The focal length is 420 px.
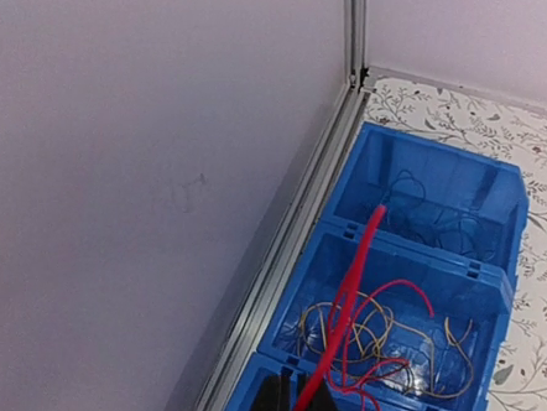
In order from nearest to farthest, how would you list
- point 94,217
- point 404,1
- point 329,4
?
point 94,217 < point 329,4 < point 404,1

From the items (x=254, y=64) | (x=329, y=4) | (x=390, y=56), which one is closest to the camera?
(x=254, y=64)

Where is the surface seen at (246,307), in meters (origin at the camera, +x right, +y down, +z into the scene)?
(-0.037, 0.139, 0.563)

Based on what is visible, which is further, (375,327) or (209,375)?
(209,375)

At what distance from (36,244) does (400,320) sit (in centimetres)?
40.4

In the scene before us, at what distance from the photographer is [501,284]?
379 millimetres

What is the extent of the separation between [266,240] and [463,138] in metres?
0.35

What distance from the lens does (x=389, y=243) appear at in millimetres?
420

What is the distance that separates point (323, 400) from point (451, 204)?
51.7cm

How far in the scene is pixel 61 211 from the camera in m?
0.23

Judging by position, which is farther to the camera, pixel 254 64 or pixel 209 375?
pixel 209 375

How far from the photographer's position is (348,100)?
28.27 inches

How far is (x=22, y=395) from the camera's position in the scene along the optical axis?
22.5 centimetres

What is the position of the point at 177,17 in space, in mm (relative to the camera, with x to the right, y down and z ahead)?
(-69, -131, 272)

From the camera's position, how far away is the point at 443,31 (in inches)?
24.31

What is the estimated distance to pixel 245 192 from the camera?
482 millimetres

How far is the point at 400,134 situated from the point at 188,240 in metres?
0.28

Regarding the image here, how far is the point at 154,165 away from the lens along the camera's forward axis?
30.5cm

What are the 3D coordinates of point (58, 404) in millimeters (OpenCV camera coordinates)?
(-158, 148, 262)

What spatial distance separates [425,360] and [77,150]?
1.382 ft

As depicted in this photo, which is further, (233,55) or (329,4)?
(329,4)

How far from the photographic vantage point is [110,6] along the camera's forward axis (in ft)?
0.69

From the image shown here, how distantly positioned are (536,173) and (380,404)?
1.452 ft
